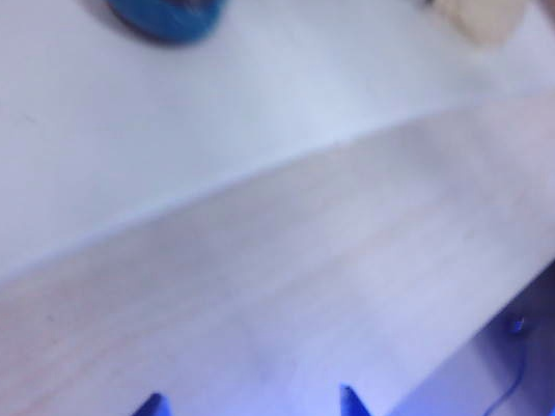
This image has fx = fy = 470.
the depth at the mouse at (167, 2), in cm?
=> Around 21.3 cm.
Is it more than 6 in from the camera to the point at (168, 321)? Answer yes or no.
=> Yes.
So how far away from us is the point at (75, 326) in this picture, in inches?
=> Around 8.9 in.
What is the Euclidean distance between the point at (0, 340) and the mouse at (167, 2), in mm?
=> Around 165 mm.
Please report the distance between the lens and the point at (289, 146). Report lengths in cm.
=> Around 24.5 cm.
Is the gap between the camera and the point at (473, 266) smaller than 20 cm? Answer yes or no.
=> No.
